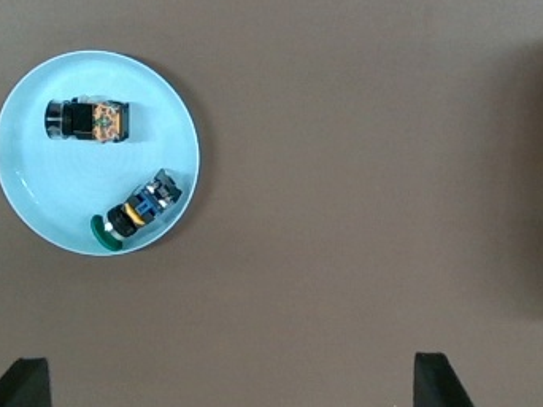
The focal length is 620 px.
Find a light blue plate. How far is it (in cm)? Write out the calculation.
Position in the image: (59, 183)
Edges: (96, 51), (96, 255)
Apparent size = 255 - 51 = 204 px
Real size ≈ 18.2 cm
Depth = focal length × real size / apparent size = 620 × 18.2 / 204 = 55.3 cm
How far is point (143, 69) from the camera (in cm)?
53.6
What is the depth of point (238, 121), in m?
0.55
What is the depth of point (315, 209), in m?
0.56
